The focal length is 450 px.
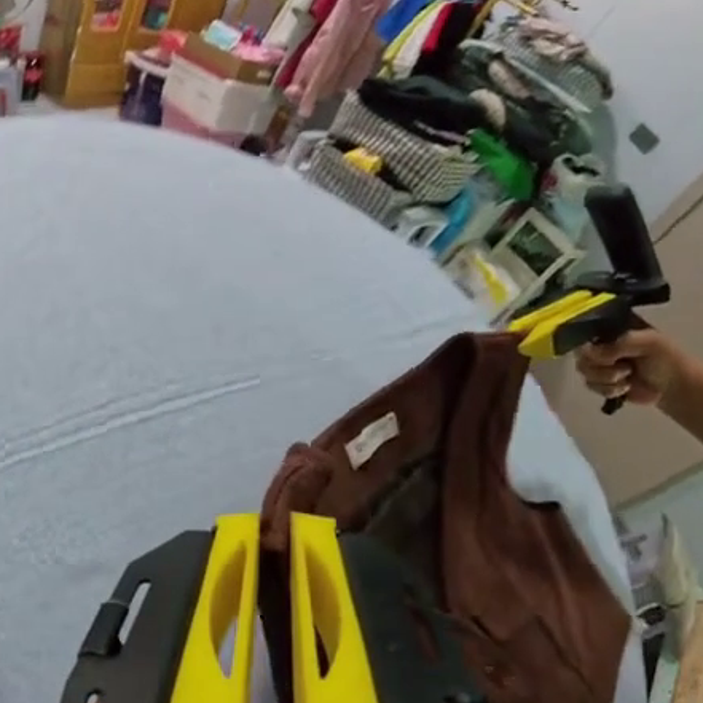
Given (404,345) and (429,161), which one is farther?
(429,161)

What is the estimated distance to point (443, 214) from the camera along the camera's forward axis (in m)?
1.886

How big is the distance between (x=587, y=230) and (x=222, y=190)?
2.225 meters

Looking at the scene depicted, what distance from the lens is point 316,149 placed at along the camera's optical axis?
1.733 meters

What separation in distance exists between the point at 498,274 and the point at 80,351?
1.978m

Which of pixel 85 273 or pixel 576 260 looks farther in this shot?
pixel 576 260

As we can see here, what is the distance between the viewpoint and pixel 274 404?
1.264ft

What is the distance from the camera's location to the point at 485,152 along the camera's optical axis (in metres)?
1.831

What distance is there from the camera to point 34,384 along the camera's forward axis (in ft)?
0.938

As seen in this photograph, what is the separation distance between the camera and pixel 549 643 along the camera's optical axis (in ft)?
1.189

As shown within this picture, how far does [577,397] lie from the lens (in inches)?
98.93

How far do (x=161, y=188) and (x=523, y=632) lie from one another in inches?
25.64

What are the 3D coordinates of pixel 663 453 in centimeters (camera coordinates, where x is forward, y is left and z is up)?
(222.5, -176.7, -39.8)

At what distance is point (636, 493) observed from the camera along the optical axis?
7.638 feet

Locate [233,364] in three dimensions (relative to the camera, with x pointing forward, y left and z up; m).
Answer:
(0.393, 0.102, -0.009)

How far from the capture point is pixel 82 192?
48.6 cm

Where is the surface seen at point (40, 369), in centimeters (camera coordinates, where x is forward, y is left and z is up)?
(29.8, 23.3, 0.3)

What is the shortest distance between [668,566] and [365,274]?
5.555 feet

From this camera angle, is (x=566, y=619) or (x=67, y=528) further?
(x=566, y=619)

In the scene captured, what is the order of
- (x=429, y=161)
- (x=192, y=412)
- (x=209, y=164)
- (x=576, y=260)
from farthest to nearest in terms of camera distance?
(x=576, y=260) → (x=429, y=161) → (x=209, y=164) → (x=192, y=412)

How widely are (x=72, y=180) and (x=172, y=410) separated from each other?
1.239 feet

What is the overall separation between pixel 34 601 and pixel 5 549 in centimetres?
3.9

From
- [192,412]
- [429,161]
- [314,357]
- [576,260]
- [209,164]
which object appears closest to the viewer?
[192,412]
